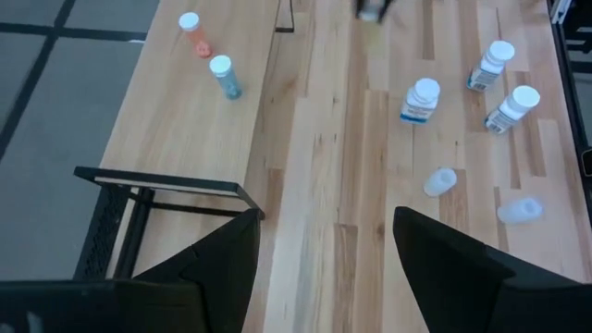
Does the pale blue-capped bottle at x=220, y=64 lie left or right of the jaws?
left
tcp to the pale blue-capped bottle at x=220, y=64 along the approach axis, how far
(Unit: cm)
about 28.4 centimetres
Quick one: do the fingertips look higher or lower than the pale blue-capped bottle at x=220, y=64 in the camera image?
lower
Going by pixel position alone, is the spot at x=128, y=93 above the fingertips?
yes
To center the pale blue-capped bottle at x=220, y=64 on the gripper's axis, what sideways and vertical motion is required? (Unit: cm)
left 10.5 centimetres, up 5.2 centimetres
